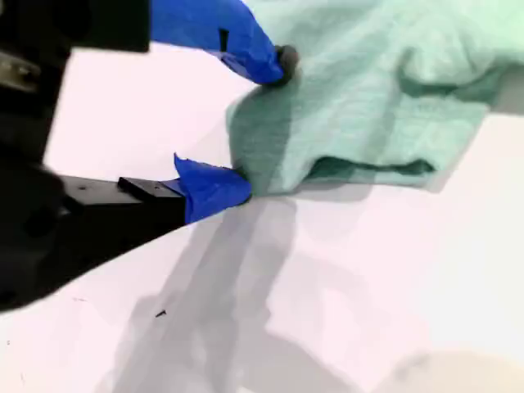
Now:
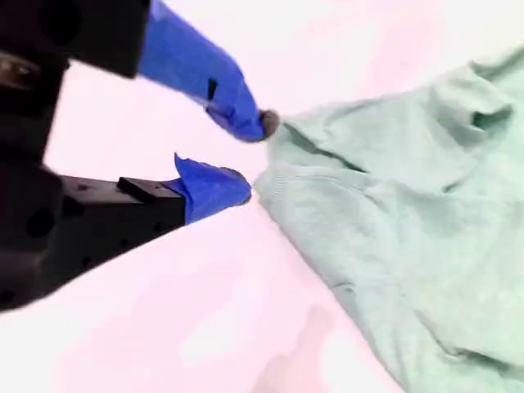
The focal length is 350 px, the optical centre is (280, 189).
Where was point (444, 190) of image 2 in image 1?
out of view
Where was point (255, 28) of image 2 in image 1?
out of view
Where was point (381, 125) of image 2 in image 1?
out of view
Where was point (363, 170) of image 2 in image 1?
out of view
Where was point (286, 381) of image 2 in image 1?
[346, 266]
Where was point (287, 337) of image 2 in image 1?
[354, 210]
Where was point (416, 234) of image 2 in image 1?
out of view
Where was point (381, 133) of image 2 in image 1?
out of view
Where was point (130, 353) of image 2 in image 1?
[146, 251]
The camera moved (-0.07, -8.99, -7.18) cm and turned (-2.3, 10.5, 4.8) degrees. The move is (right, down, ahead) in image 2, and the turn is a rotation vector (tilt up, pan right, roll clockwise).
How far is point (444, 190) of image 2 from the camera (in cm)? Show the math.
Same point in image 1: out of view, so can't triangulate
Depth by eye ≈ 17.5 cm
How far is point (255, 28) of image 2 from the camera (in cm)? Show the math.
Same point in image 1: out of view, so can't triangulate
Depth by eye ≈ 34.0 cm
